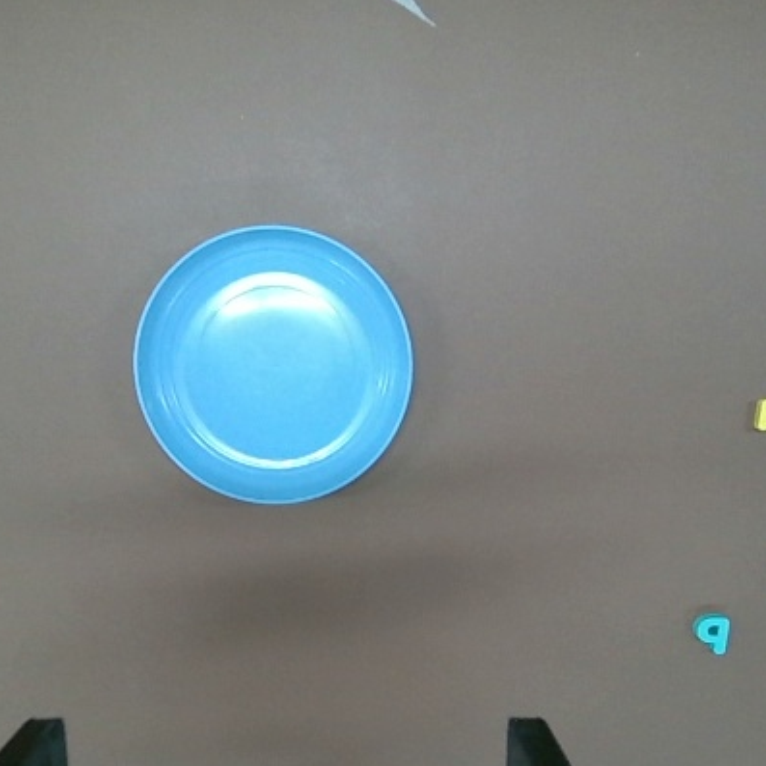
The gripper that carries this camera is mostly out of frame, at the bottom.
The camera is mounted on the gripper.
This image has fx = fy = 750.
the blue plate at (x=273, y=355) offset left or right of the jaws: 36 mm left
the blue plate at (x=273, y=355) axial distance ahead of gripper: 394 mm
